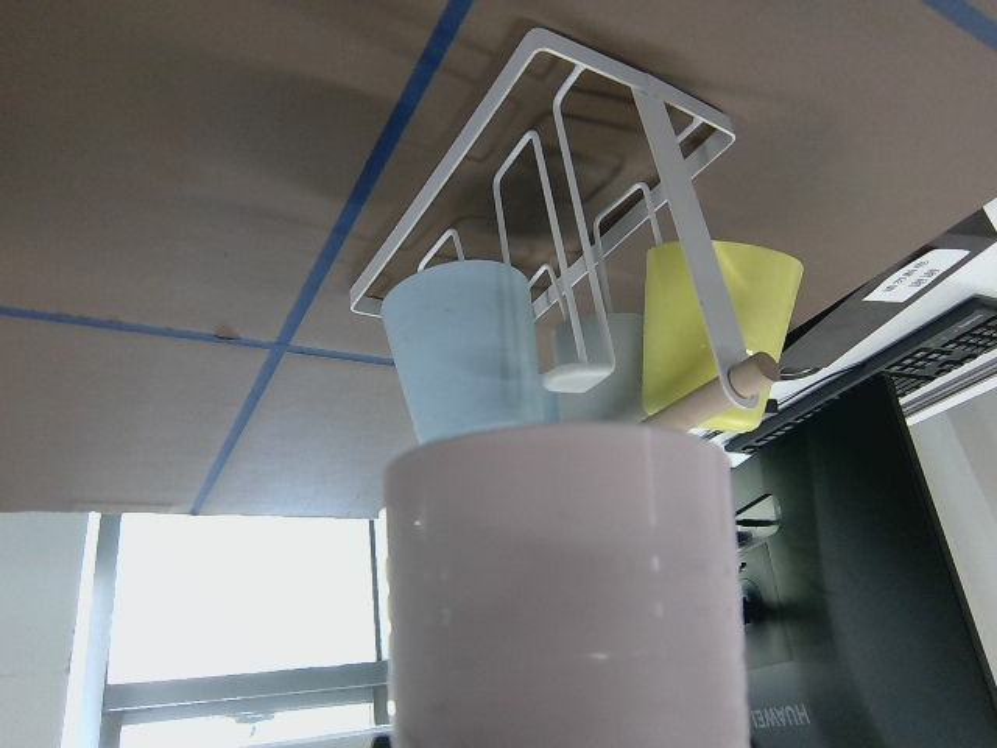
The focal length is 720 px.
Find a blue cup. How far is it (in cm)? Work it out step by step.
Location: (458, 318)
Edges: (395, 366), (535, 333)
Size in the image = sqrt((535 - 395)^2 + (366 - 333)^2) = 144 px
Real size ≈ 6.7 cm
Distance = focal length * real size / size in the image = 720 * 6.7 / 144 = 33.5 cm
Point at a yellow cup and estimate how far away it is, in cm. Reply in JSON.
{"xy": [764, 276], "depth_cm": 32.8}
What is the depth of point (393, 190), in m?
0.404
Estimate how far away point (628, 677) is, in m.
0.109
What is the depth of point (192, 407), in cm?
60.0
